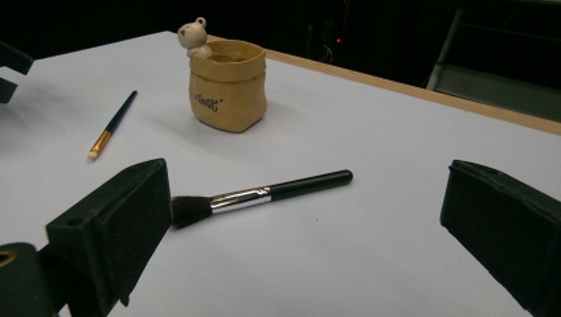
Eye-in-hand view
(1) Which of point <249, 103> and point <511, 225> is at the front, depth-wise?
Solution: point <511, 225>
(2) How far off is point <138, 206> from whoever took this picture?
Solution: Estimated at 6.8 centimetres.
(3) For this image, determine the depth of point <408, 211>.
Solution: Maybe 22.3 centimetres.
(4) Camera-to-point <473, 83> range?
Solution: That's 142.1 centimetres.
